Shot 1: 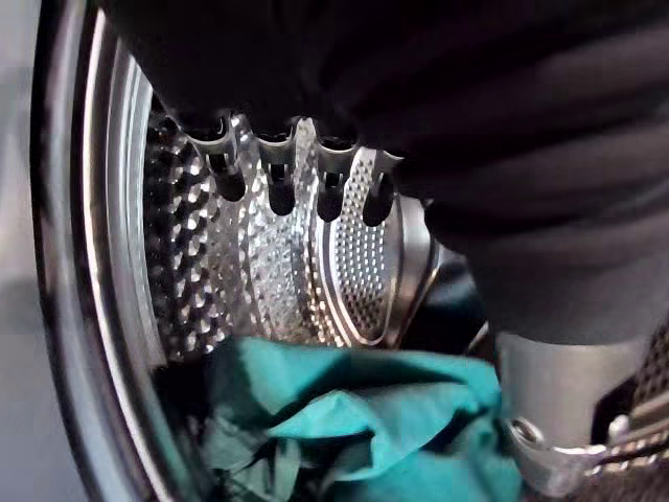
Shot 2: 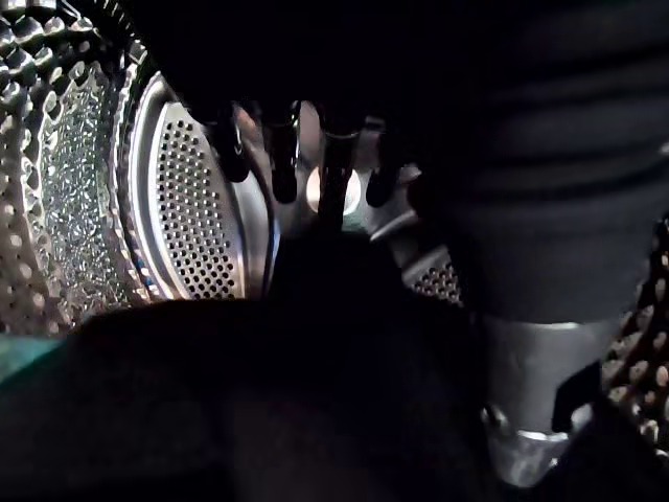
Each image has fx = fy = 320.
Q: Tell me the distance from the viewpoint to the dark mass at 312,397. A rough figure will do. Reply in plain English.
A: From where the picture was taken, the dark mass at 312,397 is about 8 centimetres away.
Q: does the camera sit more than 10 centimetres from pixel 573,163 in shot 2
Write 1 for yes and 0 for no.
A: 0
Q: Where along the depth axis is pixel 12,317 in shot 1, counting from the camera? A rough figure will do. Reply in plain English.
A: Along the camera's viewing axis, pixel 12,317 in shot 1 is 13 centimetres out.
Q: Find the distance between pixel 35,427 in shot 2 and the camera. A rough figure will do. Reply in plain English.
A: Pixel 35,427 in shot 2 lies at roughly 7 centimetres from the camera.
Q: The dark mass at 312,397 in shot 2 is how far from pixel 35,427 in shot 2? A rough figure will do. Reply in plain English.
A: From pixel 35,427 in shot 2 to the dark mass at 312,397 in shot 2 it is 6 centimetres.
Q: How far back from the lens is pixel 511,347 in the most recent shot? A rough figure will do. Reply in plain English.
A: Pixel 511,347 in the most recent shot has a depth from the camera of 7 centimetres.
